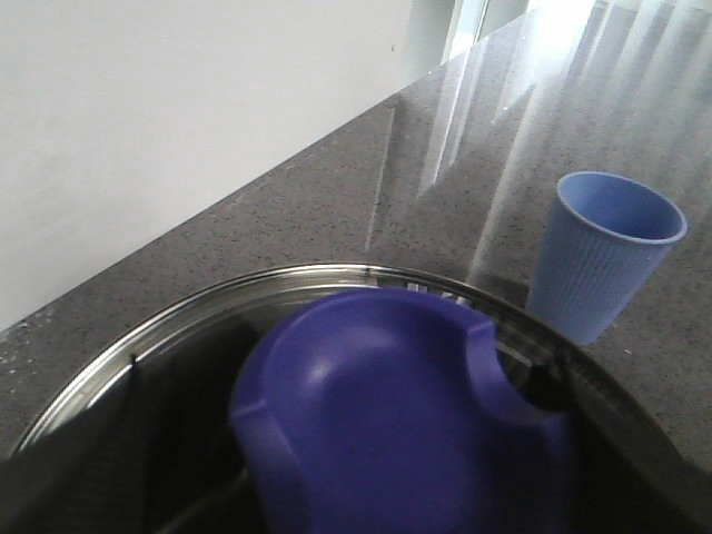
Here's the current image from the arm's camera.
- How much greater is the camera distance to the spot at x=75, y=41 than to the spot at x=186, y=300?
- ~124 millimeters
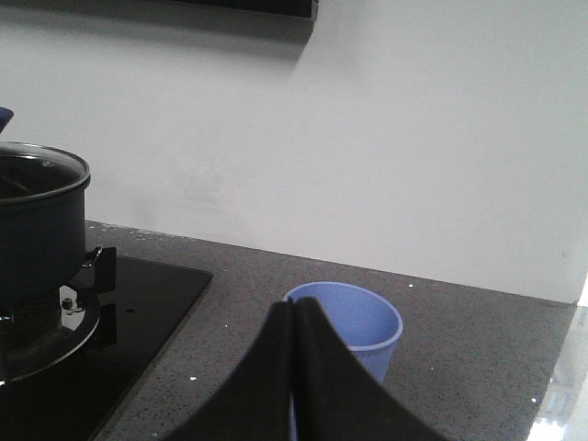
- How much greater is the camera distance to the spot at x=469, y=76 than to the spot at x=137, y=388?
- ~180 millimeters
